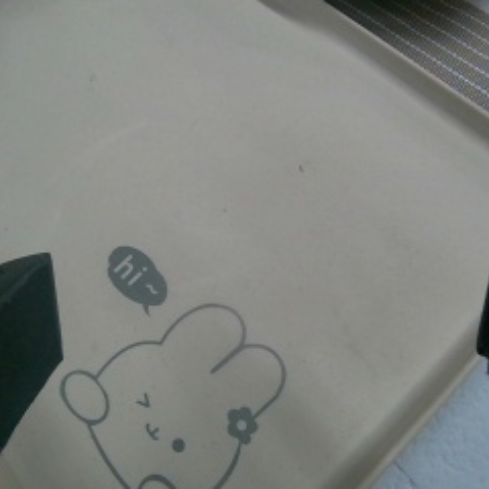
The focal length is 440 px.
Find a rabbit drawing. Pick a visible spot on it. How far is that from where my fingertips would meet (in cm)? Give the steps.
Where the fingertips would meet: pixel (262, 269), depth ≈ 11.2 cm
Rabbit drawing: pixel (168, 408), depth ≈ 16.2 cm
Ahead = object depth - fingertip depth = 16.2 - 11.2 = 5.0 cm
Right of the fingertips ≈ -3.1 cm
Down from the fingertips ≈ 5.4 cm
Straight-line distance = √(ahead² + right² + down²) = √(5.0² + (-3.1)² + 5.4²) = 8.0 cm
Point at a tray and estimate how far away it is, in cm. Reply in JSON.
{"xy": [255, 123], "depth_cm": 22.7}
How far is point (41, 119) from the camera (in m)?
0.23
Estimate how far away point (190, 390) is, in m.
0.17
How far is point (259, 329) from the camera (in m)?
0.18
